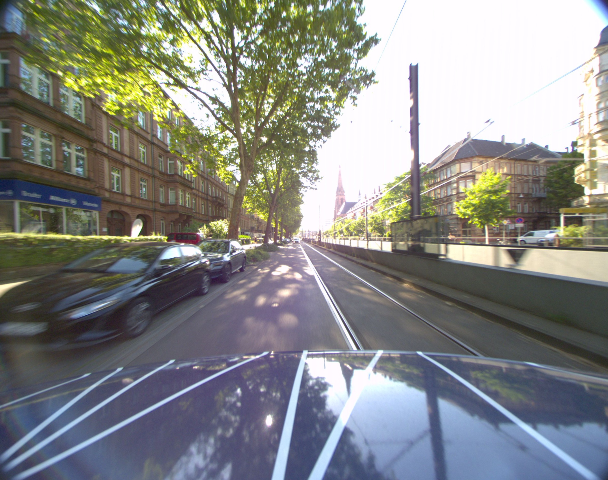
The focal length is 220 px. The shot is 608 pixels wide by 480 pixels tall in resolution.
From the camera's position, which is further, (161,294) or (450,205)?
(450,205)

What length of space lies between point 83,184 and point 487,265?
1062 inches

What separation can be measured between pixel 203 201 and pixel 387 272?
36786 mm

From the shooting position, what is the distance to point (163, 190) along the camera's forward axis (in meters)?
26.8

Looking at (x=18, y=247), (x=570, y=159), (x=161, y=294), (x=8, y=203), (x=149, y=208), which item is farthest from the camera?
(x=570, y=159)

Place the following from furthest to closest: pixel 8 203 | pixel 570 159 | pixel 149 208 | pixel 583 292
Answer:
1. pixel 570 159
2. pixel 149 208
3. pixel 8 203
4. pixel 583 292

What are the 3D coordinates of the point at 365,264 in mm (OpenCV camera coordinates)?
(3372, 1320, 11988)

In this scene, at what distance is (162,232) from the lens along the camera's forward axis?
88.6 feet

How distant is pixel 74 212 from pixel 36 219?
2.27 m

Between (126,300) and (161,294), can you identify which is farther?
(161,294)

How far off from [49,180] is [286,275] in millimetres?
15479

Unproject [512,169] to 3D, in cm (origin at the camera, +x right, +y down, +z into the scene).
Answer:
(3999, -1338, 4200)

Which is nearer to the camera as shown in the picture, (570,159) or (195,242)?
(195,242)

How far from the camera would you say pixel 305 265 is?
1314 centimetres

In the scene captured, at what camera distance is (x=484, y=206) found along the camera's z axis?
23418 mm

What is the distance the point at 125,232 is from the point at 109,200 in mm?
3790

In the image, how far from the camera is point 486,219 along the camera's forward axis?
24.1m

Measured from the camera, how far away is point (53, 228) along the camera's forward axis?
58.3 feet

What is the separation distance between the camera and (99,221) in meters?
17.9

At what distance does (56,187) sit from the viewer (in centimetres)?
1328

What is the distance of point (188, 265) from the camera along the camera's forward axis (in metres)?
5.55

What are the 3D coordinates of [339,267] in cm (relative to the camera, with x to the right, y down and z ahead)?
(193, 151, 1202)

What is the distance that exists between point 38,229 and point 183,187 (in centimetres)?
1716
